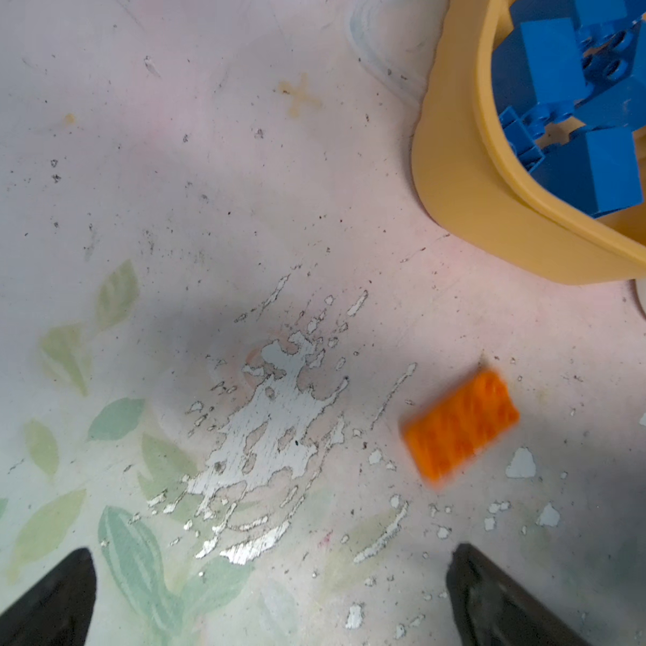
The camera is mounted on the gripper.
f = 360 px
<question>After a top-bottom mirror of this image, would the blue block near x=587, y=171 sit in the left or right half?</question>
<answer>right</answer>
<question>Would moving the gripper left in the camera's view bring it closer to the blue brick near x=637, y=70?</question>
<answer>no</answer>
